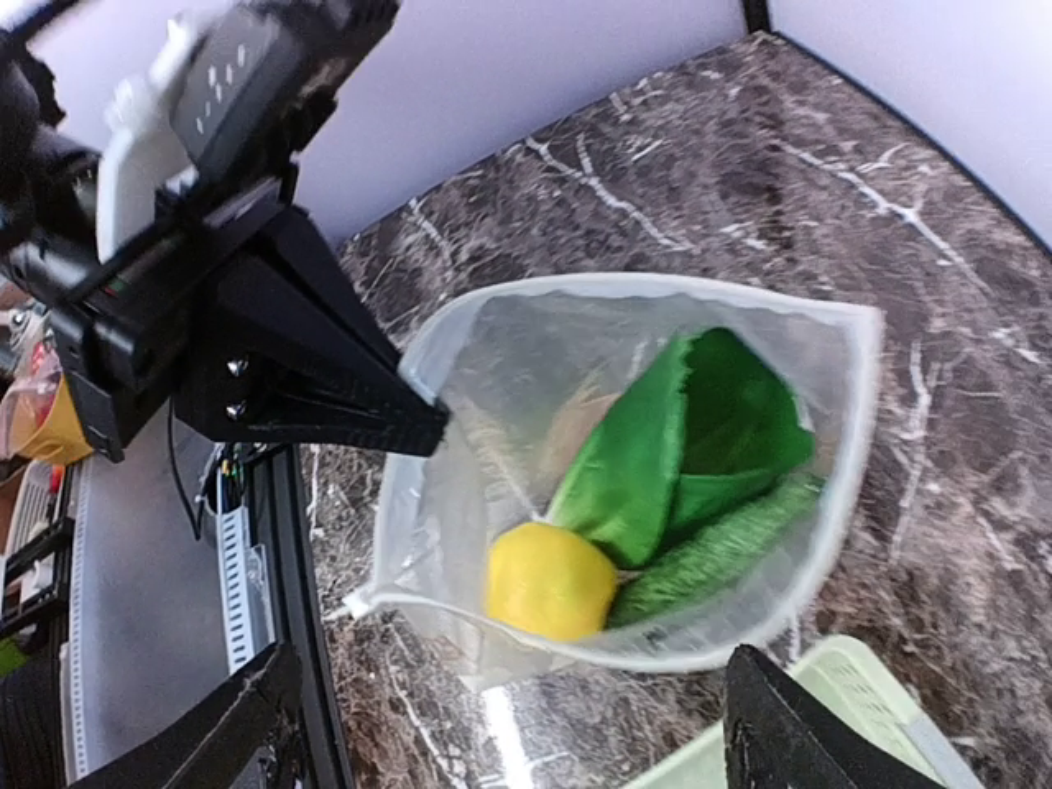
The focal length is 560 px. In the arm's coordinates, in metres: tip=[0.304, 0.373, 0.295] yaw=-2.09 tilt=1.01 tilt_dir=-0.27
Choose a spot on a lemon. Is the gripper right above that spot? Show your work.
Lemon: at (549, 579)
Spot straight below the gripper: (677, 677)
Gap right in the image ≈ -0.030 m
Gap up in the image ≈ 0.043 m
Image right, in the arm's axes = (cos(yaw), sin(yaw)) = (cos(-2.09), sin(-2.09)) = (-0.496, -0.868)
Image up, in the arm's axes = (-sin(yaw), cos(yaw)) = (0.868, -0.496)
Move = gap right * image right + gap up * image up = -0.030 * (-0.496, -0.868) + 0.043 * (0.868, -0.496) = (0.052, 0.005) m
New position = tip + move = (0.304, 0.373) + (0.052, 0.005) = (0.356, 0.378) m
Length of the move = sqrt(0.052^2 + 0.005^2) = 0.052 m
Lined up (within 0.02 m)? 0.052 >= 0.02, so no
